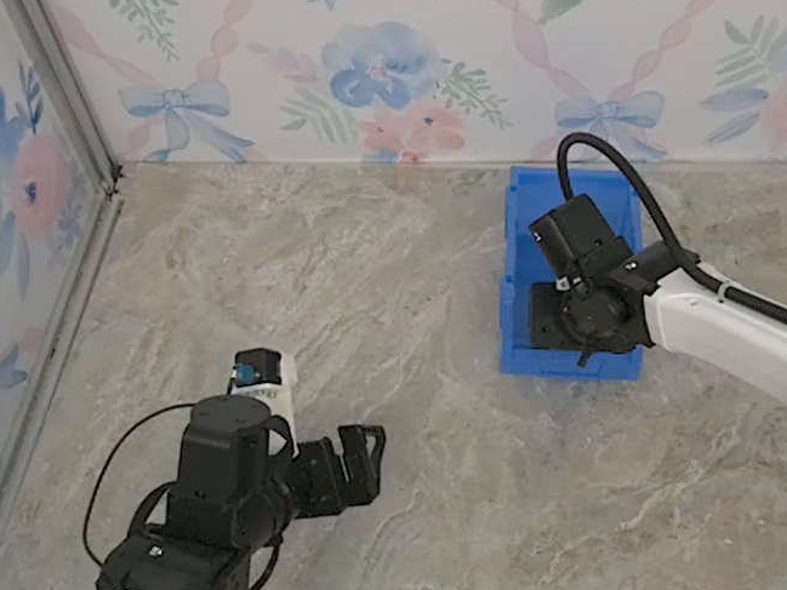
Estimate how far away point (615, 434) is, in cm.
98.1
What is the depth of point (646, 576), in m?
0.885
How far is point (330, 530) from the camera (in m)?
0.914
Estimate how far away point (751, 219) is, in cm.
117.4
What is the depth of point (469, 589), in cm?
87.8
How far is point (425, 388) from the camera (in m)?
1.017
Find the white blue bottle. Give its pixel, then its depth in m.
(260, 372), 0.742 m
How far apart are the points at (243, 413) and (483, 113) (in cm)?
64.7
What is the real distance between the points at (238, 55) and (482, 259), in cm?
39.5
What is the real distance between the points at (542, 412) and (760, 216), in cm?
41.2
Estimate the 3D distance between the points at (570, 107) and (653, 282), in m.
0.525
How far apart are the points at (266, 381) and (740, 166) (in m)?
0.759
